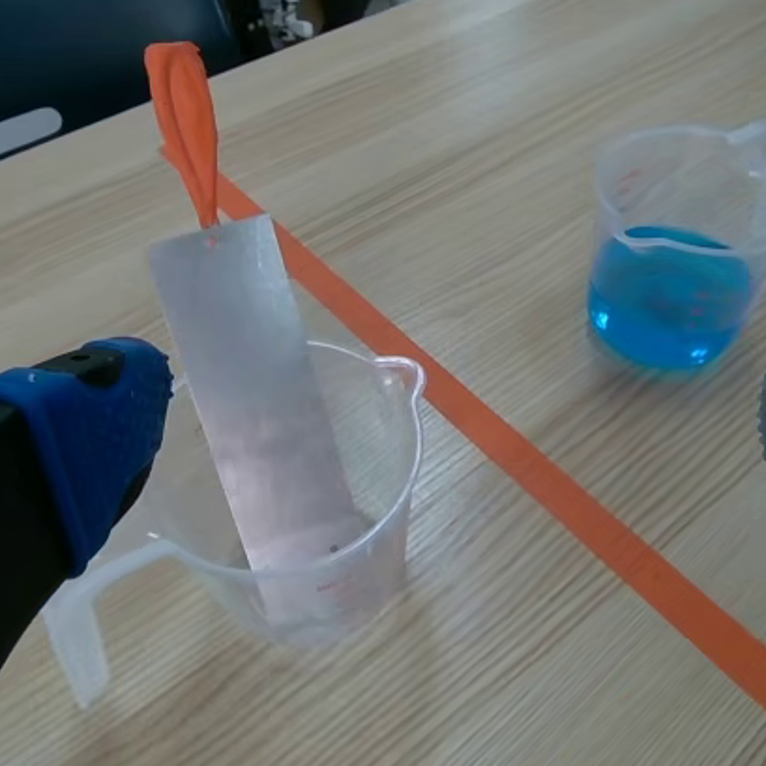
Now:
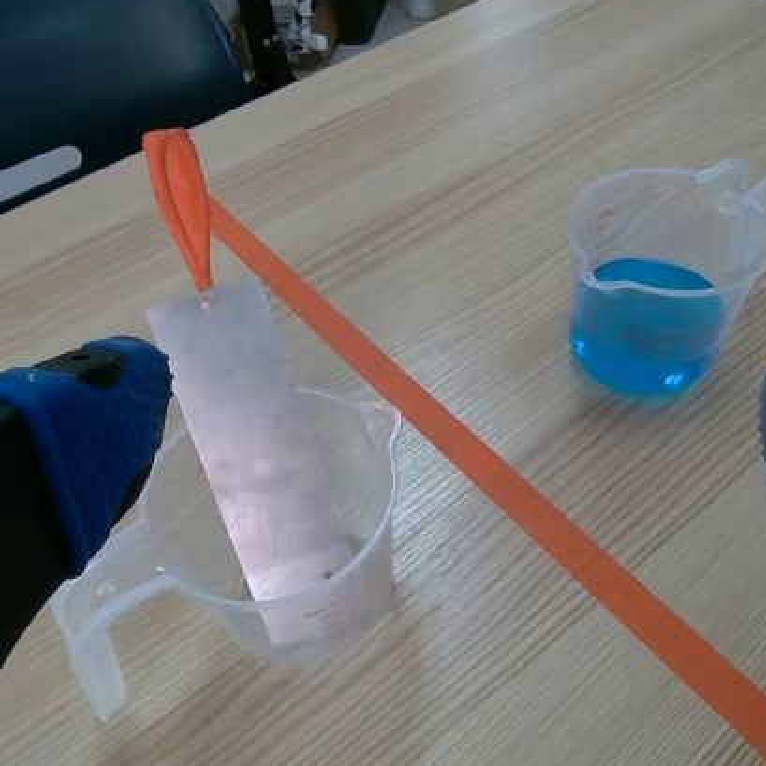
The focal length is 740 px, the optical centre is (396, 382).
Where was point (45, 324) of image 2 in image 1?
[22, 284]
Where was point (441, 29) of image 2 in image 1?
[438, 0]
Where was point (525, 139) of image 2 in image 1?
[533, 109]
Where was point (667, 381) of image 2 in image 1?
[692, 353]
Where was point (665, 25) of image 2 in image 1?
[673, 3]
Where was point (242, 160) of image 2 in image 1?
[235, 121]
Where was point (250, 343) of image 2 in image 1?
[257, 289]
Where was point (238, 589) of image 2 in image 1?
[235, 564]
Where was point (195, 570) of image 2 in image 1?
[191, 540]
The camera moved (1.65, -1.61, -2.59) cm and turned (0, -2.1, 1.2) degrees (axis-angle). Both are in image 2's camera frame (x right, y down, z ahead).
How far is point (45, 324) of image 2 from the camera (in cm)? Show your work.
Same point in image 1: (22, 284)
Lens distortion: small
Without the rotation = (22, 284) rotated by (0, 2.1, -1.2) degrees = (54, 293)
Parallax in y = 293 - 324 = -31 px
Pixels from centre = 293 - 382 = -89 px
Depth = (focal length * move down - pixels from centre * move ahead) / parallax = (740 * (-1.61) - (-89) * (-2.59)) / (-31) = (-1191.4 - 230.51) / (-31) = -1421.91 / (-31) = 45.9 cm
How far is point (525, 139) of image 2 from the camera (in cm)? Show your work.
Same point in image 1: (533, 109)
Lens distortion: small
Without the rotation = (533, 109) rotated by (0, 2.1, -1.2) degrees = (555, 104)
Parallax in y = 104 - 139 = -35 px
Pixels from centre = 104 - 382 = -278 px
Depth = (focal length * move down - pixels from centre * move ahead) / parallax = (740 * (-1.61) - (-278) * (-2.59)) / (-35) = (-1191.4 - 720.02) / (-35) = -1911.42 / (-35) = 54.6 cm
